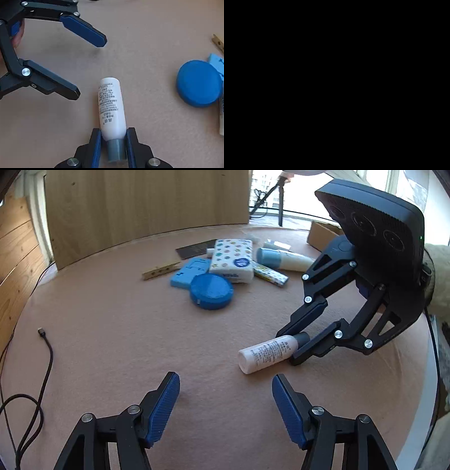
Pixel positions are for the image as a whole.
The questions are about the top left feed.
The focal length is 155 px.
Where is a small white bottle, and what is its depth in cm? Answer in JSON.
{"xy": [111, 107], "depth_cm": 13.2}
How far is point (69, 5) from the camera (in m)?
0.162
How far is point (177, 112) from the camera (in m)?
0.164
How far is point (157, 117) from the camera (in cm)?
16.4
